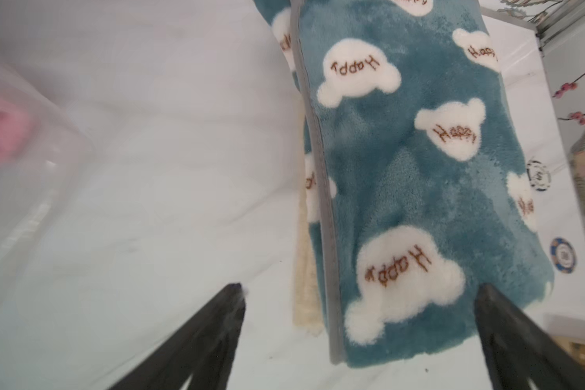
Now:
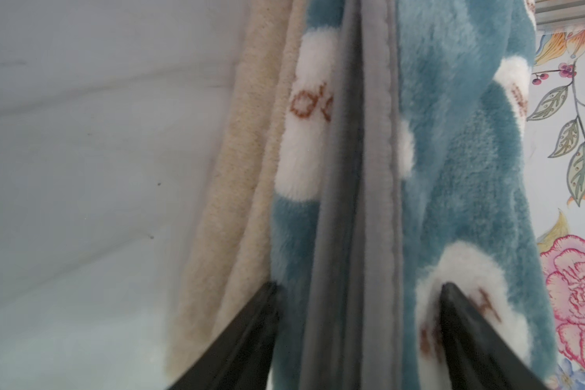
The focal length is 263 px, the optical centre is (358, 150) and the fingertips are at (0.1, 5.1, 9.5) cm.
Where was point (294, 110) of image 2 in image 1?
[306, 187]
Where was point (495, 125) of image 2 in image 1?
[416, 156]
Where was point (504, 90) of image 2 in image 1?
[426, 131]
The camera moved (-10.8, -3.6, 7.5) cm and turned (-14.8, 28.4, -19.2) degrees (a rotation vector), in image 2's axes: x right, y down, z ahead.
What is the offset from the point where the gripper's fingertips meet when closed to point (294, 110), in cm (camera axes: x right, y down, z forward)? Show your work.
In image 1: (306, 187)
Lens distortion: small
Corrected for the turn = (306, 187) rotated by (14.8, -28.4, 19.2) degrees = (142, 68)
Disparity in x = 142 - 294 = -152 px
Pixels from centre = 142 - 358 = -216 px
Depth = (focal length × move right - pixels from centre × move ahead) / disparity = (263 × (-10.8) - (-216) × 7.5) / (-152) = (-2840.4 - (-1620)) / (-152) = -1220.4 / (-152) = 8.0 cm
Right of the camera = (x - centre x) × depth / focal length = (294 - 358) × 8.0 / 263 = -1.9 cm
Down from the camera = (y - centre y) × depth / focal length = (110 - 150) × 8.0 / 263 = -1.2 cm
From the fingertips = (right, down, depth) - fingertips = (-1.9, -1.2, 8.0) - (0.1, 5.1, 9.5) = (-2.0, -6.3, -1.5) cm
Between the fingers? no
